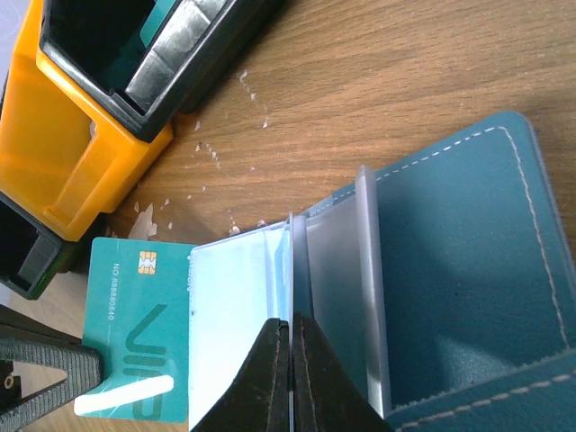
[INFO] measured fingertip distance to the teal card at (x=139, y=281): 10.2 centimetres.
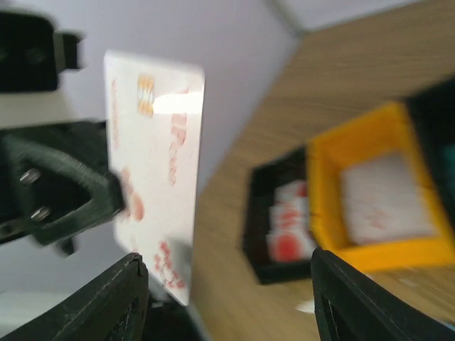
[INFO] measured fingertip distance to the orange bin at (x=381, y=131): 33.5 centimetres.
